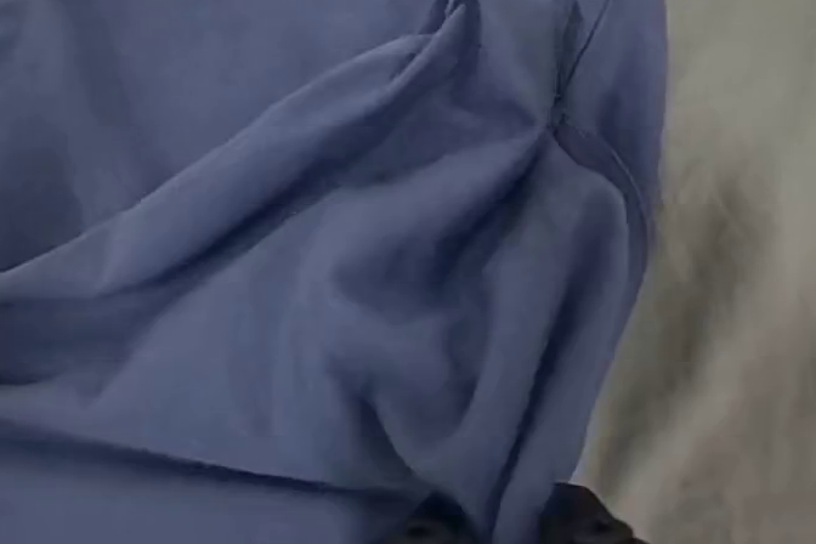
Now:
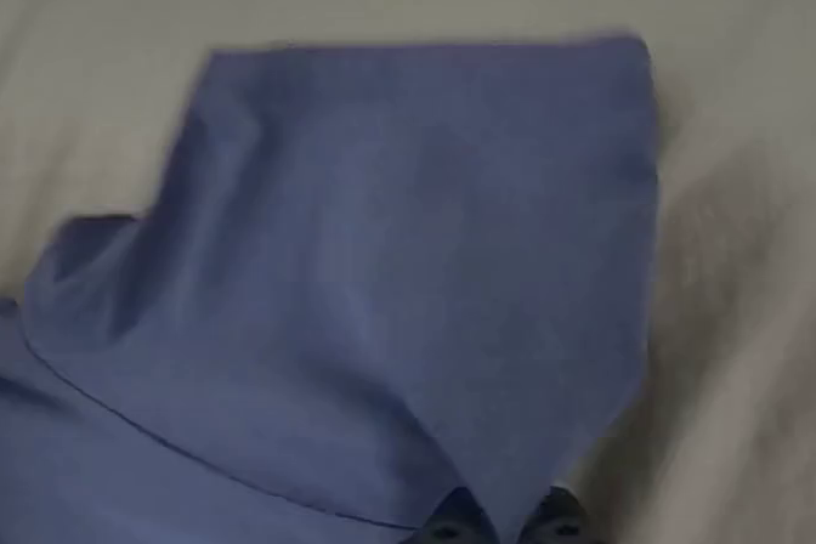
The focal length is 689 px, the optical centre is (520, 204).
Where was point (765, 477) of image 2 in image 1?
[734, 159]
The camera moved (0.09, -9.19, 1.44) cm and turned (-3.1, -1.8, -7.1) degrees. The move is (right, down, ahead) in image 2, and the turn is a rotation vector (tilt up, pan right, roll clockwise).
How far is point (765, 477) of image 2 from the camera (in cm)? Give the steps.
Same point in image 1: (734, 159)
Lens distortion: too large to triangulate
Depth ~ 17.6 cm
